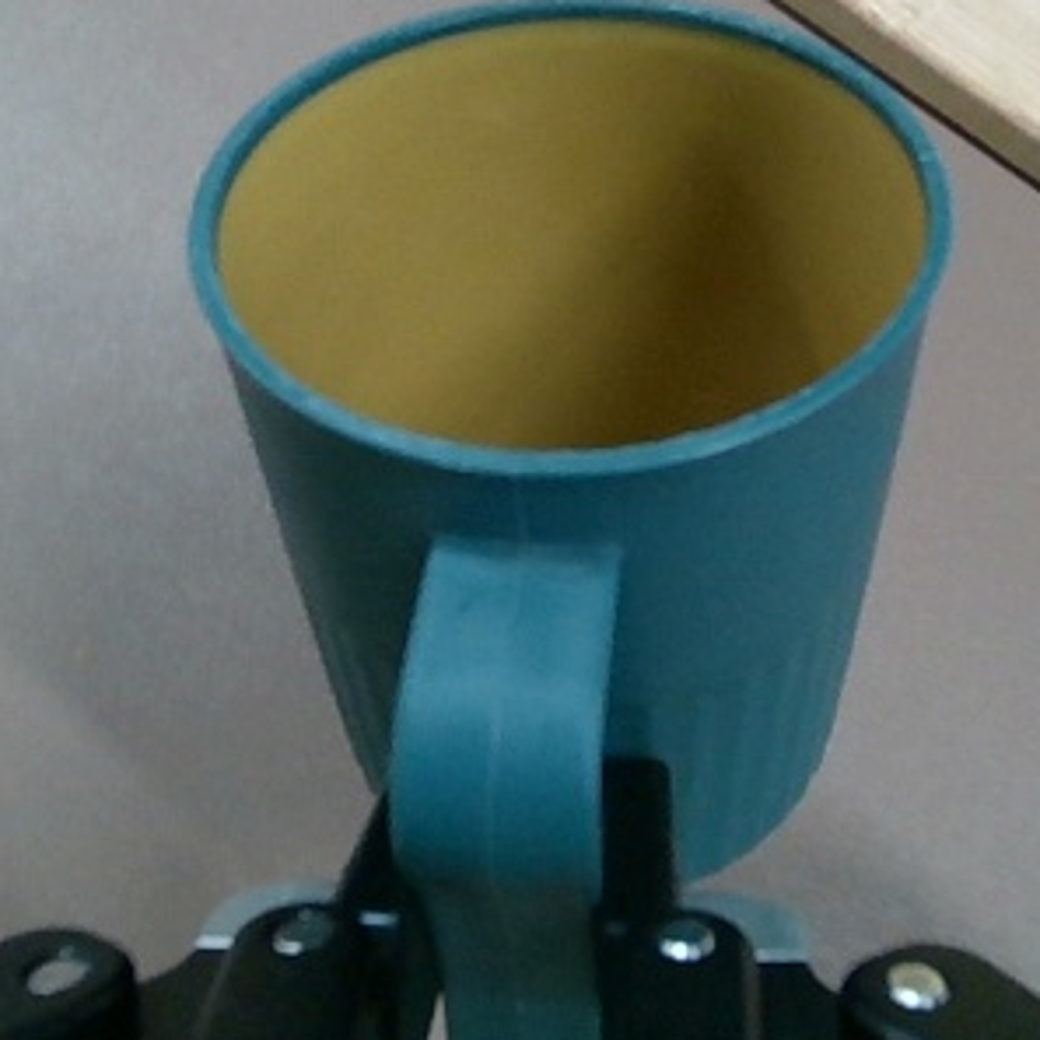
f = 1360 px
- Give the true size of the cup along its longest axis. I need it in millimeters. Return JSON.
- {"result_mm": 115}
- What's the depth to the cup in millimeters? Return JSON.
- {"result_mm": 201}
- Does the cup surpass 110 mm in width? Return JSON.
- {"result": false}
